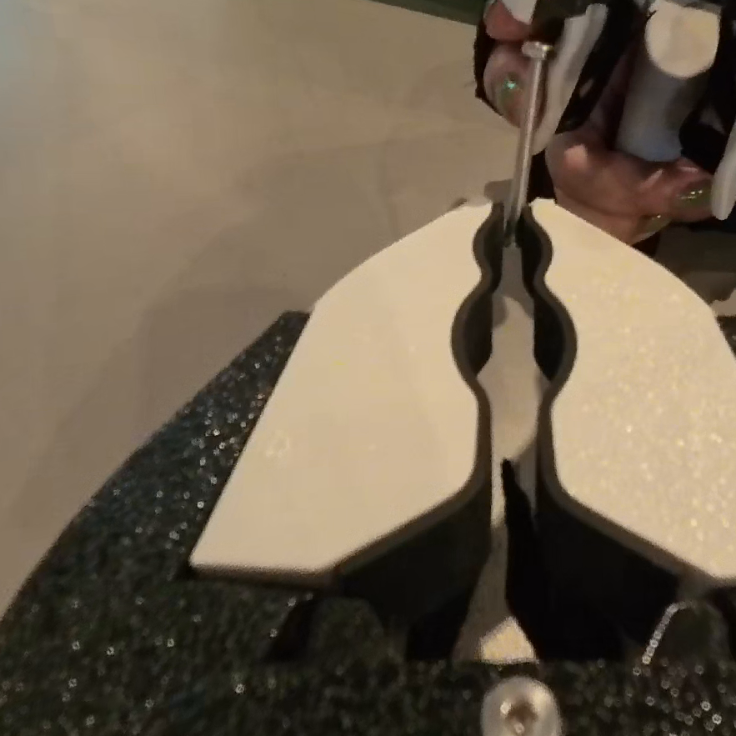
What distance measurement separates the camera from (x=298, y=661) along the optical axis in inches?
2.70

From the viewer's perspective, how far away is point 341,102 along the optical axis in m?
0.283

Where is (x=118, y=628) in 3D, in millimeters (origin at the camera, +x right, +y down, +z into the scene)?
(-20, 22, 70)

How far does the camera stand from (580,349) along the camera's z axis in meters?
0.086

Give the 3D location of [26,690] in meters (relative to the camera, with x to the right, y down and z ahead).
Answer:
(-0.026, 0.025, 0.067)

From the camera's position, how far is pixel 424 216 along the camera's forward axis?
24.3 cm

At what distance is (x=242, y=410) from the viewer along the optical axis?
0.286ft

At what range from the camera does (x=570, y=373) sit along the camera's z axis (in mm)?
84

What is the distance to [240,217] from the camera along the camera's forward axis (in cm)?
23.9

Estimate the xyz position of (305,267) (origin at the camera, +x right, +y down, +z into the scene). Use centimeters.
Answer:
(-1.8, -3.5, 22.7)

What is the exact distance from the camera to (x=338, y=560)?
0.230 feet

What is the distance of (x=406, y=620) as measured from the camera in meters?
0.079
